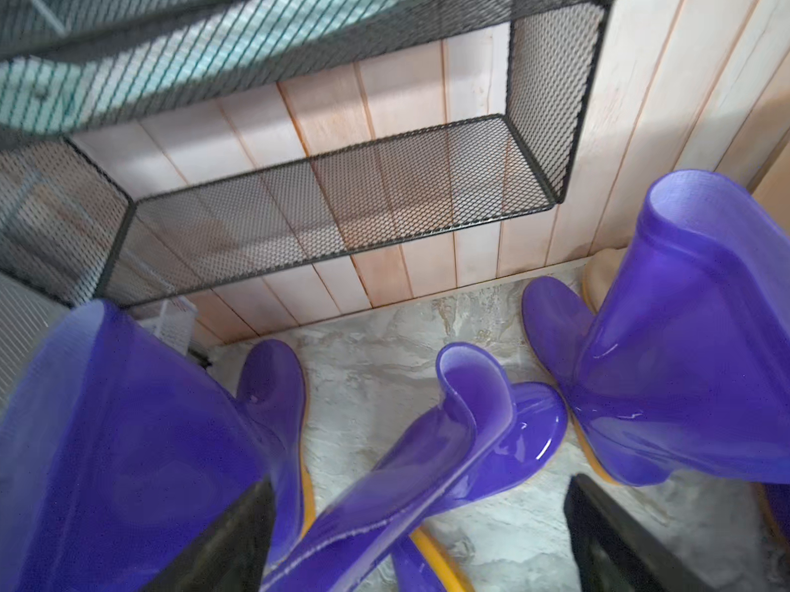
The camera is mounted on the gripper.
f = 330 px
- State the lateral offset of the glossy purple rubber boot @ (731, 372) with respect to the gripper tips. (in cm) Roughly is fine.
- Probably 16 centimetres right.
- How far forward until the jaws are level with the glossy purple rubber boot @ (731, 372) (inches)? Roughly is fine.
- Roughly 3 inches.
